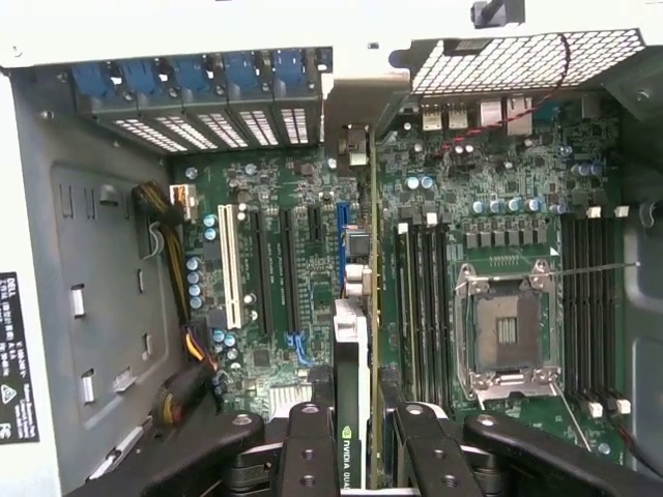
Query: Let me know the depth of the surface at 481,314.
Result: Around 0.298 m
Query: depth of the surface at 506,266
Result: Around 0.298 m
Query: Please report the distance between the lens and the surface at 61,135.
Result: Around 0.168 m
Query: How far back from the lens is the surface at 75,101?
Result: Around 0.178 m
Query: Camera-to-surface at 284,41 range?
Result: Around 0.139 m
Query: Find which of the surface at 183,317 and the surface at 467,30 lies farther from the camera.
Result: The surface at 183,317
